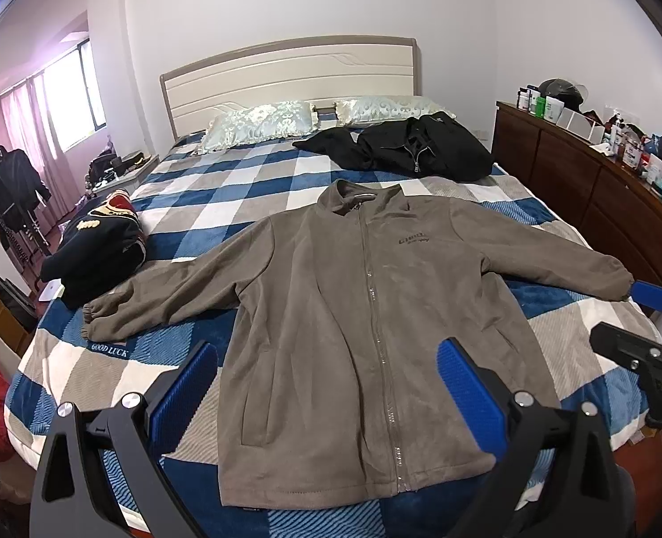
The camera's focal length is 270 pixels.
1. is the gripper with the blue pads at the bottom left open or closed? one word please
open
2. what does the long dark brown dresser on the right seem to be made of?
it seems to be made of wood.
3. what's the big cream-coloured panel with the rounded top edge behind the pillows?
it's the headboard of the bed.
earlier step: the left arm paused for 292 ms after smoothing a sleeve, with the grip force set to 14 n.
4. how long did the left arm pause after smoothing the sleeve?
292 ms
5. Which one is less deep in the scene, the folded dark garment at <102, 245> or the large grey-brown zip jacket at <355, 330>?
the large grey-brown zip jacket
